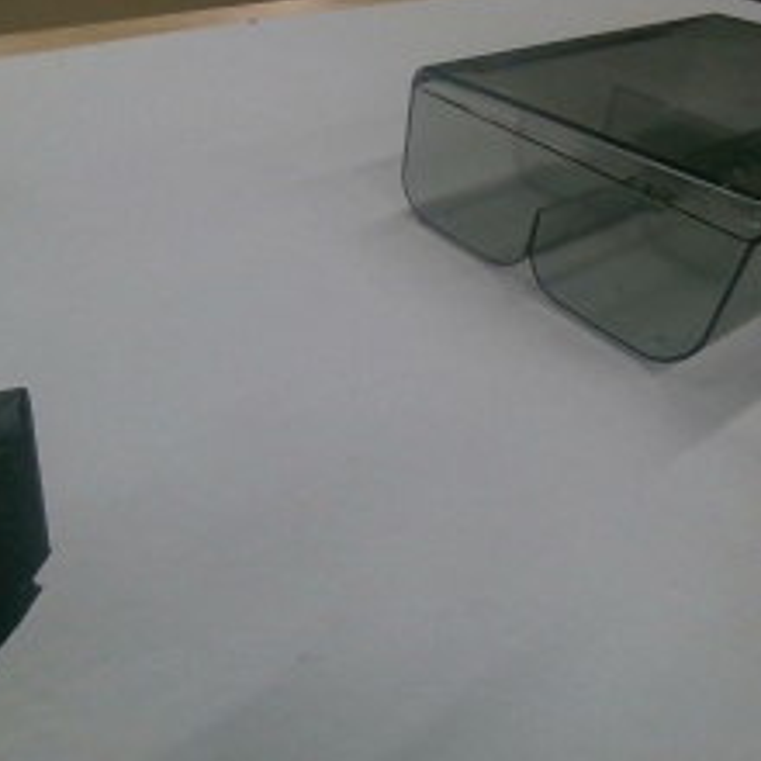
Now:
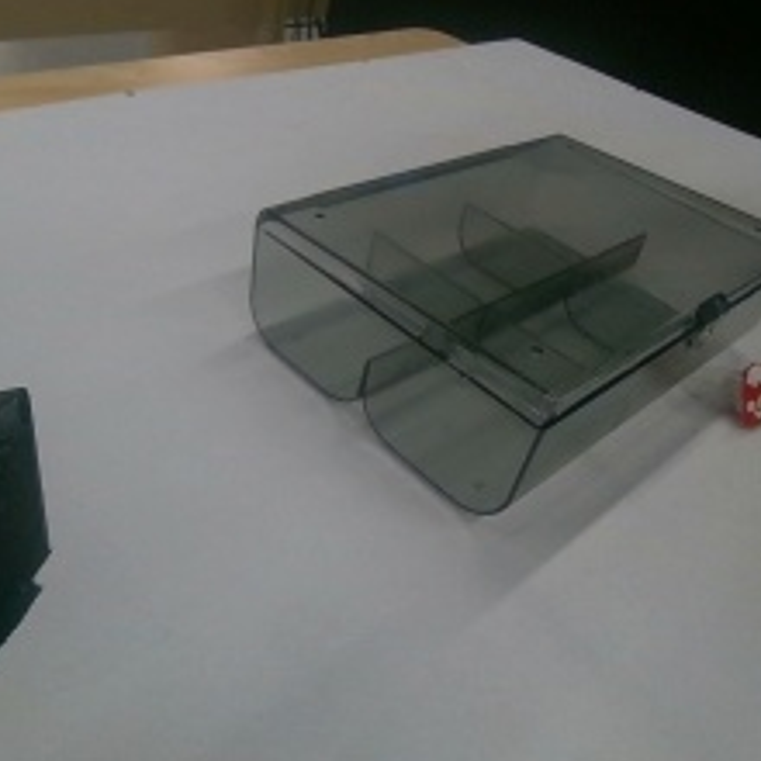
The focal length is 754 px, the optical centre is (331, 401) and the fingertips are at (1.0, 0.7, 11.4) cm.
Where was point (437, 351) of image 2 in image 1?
[626, 180]
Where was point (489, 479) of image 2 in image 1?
[672, 333]
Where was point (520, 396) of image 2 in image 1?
[728, 207]
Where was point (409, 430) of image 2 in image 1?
[583, 288]
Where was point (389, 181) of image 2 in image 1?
[542, 50]
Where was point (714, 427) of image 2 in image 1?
out of view
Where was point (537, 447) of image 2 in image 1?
[745, 265]
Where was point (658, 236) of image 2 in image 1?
out of view
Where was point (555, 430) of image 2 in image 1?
out of view
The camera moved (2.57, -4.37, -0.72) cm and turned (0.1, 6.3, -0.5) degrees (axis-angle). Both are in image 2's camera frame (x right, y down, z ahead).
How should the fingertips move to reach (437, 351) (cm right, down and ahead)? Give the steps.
Match in image 1: (626, 180)
Lens distortion: small
With the camera's turn undone = (626, 180) rotated by (-0.1, -6.3, 0.5) degrees = (536, 191)
Disparity in y = 191 - 351 = -160 px
Pixels from centre = 191 - 401 = -210 px
Depth = (focal length * move down - pixels from centre * move ahead) / disparity = (754 * (-4.37) - (-210) * (-0.72)) / (-160) = (-3294.98 - 151.2) / (-160) = -3446.18 / (-160) = 21.5 cm
Right of the camera = (x - centre x) * depth / focal length = (437 - 331) * 21.5 / 754 = 3.0 cm
Down from the camera = (y - centre y) * depth / focal length = (351 - 401) * 21.5 / 754 = -1.4 cm
From the fingertips = (right, down, depth) - fingertips = (3.0, -1.4, 21.5) - (1.0, 0.7, 11.4) = (2.0, -2.1, 10.1) cm
Would closing now pinch that exact spot? no
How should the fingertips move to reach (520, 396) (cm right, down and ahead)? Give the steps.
Match in image 1: (728, 207)
Lens distortion: small
With the camera's turn undone = (728, 207) rotated by (-0.1, -6.3, 0.5) degrees = (629, 221)
Disparity in y = 221 - 396 = -175 px
Pixels from centre = 221 - 401 = -180 px
Depth = (focal length * move down - pixels from centre * move ahead) / disparity = (754 * (-4.37) - (-180) * (-0.72)) / (-175) = (-3294.98 - 129.6) / (-175) = -3424.58 / (-175) = 19.6 cm
Right of the camera = (x - centre x) * depth / focal length = (520 - 331) * 19.6 / 754 = 4.9 cm
Down from the camera = (y - centre y) * depth / focal length = (396 - 401) * 19.6 / 754 = -0.1 cm
From the fingertips = (right, down, depth) - fingertips = (4.9, -0.1, 19.6) - (1.0, 0.7, 11.4) = (3.9, -0.8, 8.2) cm
Would closing now pinch that exact spot? no
